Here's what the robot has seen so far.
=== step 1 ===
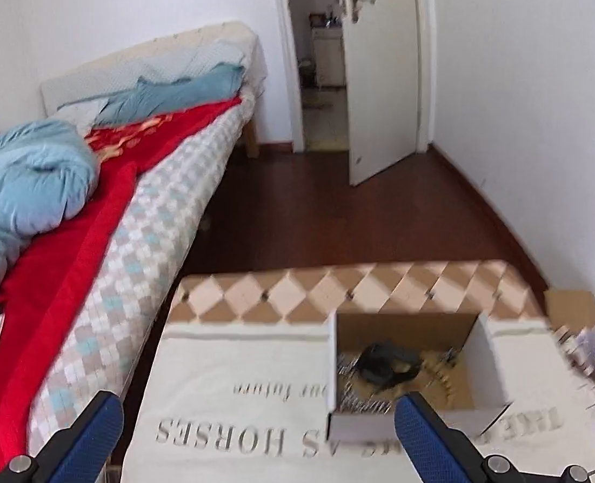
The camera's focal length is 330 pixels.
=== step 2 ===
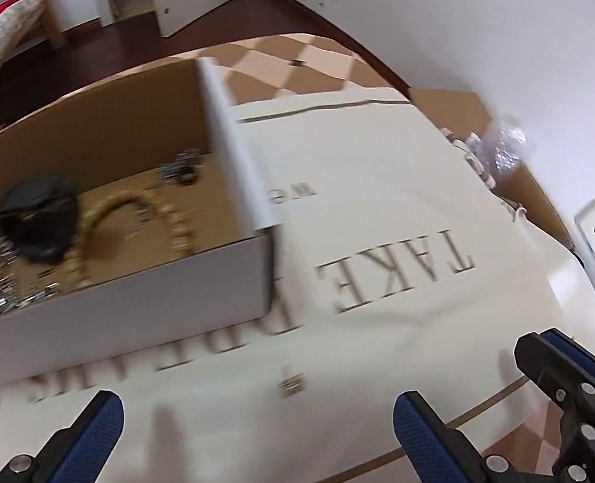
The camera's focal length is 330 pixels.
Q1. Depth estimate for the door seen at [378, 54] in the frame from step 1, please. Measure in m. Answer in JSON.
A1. {"result_m": 1.500}

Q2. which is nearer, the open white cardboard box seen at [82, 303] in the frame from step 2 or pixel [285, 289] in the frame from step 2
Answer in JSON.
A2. {"result": "open white cardboard box seen at [82, 303] in the frame from step 2"}

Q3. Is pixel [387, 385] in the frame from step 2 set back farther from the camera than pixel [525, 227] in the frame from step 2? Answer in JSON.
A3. {"result": false}

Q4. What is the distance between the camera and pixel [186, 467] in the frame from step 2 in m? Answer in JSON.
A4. {"result_m": 0.113}

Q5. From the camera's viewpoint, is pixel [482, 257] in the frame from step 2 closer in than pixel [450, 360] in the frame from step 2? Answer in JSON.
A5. {"result": false}

